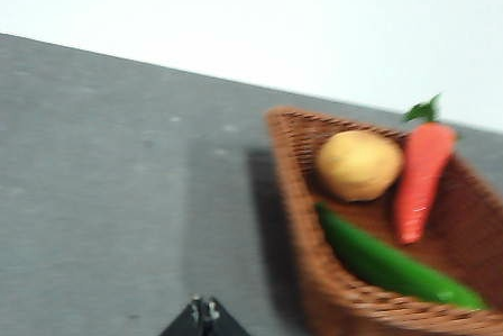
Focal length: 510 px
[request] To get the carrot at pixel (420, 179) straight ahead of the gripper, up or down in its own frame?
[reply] down
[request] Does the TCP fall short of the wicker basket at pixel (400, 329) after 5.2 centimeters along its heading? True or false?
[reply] true
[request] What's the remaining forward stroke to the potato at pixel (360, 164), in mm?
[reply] 308 millimeters
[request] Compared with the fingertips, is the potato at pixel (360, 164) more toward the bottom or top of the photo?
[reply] top
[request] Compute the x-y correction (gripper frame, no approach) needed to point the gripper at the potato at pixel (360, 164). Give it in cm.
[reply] right: 13.3 centimeters, down: 4.3 centimeters
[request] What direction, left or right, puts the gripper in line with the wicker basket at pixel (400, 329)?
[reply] right
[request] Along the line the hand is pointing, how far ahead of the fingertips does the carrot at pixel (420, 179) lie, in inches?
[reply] 12.6 inches
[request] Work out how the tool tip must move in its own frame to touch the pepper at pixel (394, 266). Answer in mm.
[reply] right: 129 millimeters, down: 85 millimeters, forward: 198 millimeters
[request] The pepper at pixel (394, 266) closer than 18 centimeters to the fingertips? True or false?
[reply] false
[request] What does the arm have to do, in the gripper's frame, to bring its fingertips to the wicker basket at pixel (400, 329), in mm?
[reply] right: 105 millimeters, down: 84 millimeters, forward: 120 millimeters
